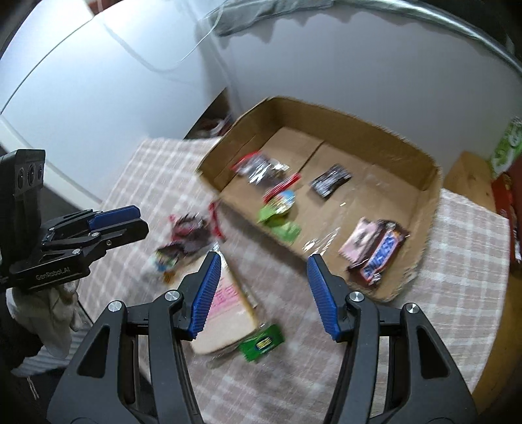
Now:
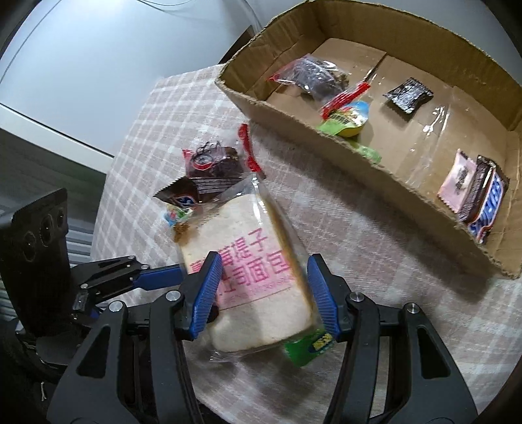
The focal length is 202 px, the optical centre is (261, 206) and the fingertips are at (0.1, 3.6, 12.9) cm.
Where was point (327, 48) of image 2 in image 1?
[277, 139]
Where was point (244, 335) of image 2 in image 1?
[212, 340]
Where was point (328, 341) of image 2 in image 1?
[268, 342]
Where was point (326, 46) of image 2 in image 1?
[277, 136]
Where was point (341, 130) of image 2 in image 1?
[271, 216]
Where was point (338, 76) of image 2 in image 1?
[278, 172]
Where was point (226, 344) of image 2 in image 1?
[201, 348]
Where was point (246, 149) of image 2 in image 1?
[213, 220]
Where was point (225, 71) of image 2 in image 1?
[202, 164]
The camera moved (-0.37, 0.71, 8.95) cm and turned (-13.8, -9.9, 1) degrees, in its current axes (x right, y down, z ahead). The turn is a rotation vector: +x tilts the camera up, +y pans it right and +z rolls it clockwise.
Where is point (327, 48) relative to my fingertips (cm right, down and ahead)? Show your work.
In image 1: (277, 139)
Lens distortion: too large to triangulate
Depth by eye ≈ 17.0 cm
Right of the camera ≈ 7.6 cm
Down from the camera ≈ -18.2 cm
Offset = (right, down, depth) − fingertips = (7.6, -18.2, 17.0) − (0.1, 3.6, 12.9) = (7.5, -21.8, 4.1) cm
Is that point where the fingertips would close? no
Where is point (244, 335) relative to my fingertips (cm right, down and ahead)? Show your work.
In image 1: (212, 340)
Lens distortion: too large to triangulate
Depth by eye ≈ 11.0 cm
Right of the camera ≈ -1.1 cm
Down from the camera ≈ 8.3 cm
Offset = (right, down, depth) − fingertips = (-1.1, 8.3, 11.0) − (0.1, 3.6, 12.9) = (-1.2, 4.7, -1.9) cm
Is that point where the fingertips would close? no
